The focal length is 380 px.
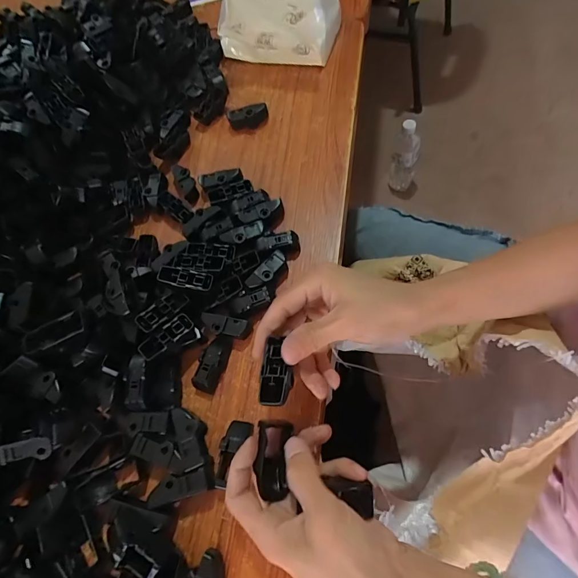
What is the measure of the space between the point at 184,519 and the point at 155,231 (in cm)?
27.3

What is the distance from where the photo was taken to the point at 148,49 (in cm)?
46.0

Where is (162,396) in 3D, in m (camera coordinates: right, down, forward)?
(-0.106, 0.090, 0.314)

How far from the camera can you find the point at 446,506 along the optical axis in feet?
0.898

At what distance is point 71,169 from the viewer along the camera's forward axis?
40.4cm

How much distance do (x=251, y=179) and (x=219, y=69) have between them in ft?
0.573

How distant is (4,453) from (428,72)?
4.507ft

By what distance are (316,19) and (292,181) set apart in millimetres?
202

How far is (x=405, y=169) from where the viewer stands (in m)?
1.014

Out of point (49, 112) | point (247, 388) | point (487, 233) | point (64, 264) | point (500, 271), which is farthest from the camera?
point (487, 233)

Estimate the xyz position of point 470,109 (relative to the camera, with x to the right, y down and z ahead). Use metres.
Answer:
(0.570, -0.563, 1.177)

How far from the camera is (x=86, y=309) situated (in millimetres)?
359

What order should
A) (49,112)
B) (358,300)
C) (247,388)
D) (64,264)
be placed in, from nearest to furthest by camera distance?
(358,300)
(247,388)
(64,264)
(49,112)

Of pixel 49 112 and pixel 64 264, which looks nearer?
pixel 64 264

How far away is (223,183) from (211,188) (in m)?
0.014

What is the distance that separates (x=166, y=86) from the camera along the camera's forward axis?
455mm

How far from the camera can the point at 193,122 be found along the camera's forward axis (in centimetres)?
45.0

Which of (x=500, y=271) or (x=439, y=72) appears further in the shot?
(x=439, y=72)

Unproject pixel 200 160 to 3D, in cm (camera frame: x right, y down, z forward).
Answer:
(-10.2, -14.8, 43.3)

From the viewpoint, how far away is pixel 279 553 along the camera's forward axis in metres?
0.218

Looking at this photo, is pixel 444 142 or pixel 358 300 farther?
pixel 444 142

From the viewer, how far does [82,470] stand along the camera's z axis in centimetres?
30.2

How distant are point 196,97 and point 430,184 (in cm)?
93.6
